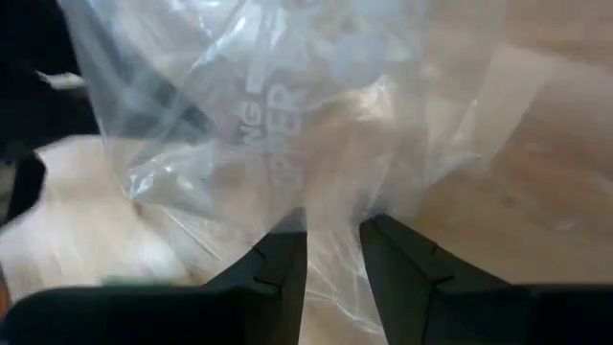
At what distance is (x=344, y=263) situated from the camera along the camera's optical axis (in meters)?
0.12

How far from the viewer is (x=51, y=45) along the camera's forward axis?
11.9 cm

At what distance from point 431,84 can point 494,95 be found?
19 mm

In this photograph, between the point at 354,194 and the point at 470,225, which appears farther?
the point at 354,194

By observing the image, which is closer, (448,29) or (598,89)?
(598,89)

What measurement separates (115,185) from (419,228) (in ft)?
0.75

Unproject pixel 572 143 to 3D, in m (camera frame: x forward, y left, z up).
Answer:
(0.085, -0.073, 0.008)

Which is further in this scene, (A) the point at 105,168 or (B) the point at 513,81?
(A) the point at 105,168

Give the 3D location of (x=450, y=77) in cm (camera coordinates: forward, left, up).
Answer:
(10.2, -4.8, 3.1)

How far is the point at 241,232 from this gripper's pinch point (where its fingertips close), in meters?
0.07

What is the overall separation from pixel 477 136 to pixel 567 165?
2.4cm

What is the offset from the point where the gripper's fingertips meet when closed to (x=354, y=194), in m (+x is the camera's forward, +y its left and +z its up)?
(0.010, -0.008, 0.010)

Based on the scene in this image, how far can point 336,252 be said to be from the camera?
0.12m

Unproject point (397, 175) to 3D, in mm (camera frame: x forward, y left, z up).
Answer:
(110, -32, -2)

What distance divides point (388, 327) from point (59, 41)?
0.15m

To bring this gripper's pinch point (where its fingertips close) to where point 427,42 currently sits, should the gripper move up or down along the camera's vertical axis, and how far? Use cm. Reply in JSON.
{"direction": "up", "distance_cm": 6.2}

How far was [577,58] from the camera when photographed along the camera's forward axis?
84mm

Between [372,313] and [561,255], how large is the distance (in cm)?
6.4

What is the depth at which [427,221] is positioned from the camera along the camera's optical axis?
10.5cm

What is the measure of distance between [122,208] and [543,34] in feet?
0.86

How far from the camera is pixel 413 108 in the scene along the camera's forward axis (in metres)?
0.11

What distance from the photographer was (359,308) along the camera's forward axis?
0.12 m

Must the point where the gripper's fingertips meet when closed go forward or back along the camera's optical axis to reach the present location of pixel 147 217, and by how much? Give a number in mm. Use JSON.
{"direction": "forward", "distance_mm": 103}

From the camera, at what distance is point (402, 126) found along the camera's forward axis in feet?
0.36

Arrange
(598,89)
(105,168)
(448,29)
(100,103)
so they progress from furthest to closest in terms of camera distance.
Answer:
(105,168) > (100,103) > (448,29) > (598,89)

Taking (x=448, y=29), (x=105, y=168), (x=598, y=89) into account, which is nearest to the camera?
(x=598, y=89)

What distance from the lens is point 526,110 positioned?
0.09 meters
